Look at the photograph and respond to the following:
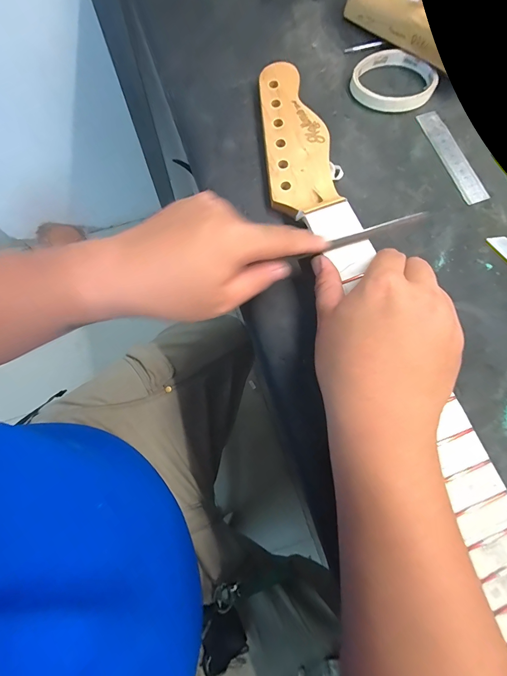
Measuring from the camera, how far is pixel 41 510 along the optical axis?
0.210 m

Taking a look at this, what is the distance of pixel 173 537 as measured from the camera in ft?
1.159

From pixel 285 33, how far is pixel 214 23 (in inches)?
3.36

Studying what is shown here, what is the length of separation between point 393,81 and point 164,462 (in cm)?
56.8

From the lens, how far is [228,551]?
0.436m

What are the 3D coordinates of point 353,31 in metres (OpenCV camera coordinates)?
(0.121, -0.371, 0.377)

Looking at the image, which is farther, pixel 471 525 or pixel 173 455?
pixel 173 455

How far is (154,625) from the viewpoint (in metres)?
0.232

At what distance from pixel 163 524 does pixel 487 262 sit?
438 mm

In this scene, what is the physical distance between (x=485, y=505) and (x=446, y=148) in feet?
1.141

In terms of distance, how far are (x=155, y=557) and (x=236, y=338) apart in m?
0.310

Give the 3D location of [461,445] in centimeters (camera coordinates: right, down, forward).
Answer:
(15.6, 8.1, 23.5)

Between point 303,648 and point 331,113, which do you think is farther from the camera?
point 303,648

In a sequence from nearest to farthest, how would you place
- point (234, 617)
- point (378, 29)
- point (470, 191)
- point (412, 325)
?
1. point (412, 325)
2. point (470, 191)
3. point (378, 29)
4. point (234, 617)

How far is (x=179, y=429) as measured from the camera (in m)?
0.454

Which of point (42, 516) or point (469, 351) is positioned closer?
point (42, 516)

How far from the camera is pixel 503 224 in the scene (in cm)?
31.2

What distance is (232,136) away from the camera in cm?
33.7

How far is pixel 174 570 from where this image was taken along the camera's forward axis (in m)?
0.313

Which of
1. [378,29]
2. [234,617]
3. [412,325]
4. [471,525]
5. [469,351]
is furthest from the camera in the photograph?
[234,617]

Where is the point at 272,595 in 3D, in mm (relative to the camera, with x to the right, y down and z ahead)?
(25, 348, 421)

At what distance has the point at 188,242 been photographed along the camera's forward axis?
206mm

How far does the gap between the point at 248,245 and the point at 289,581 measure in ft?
1.508
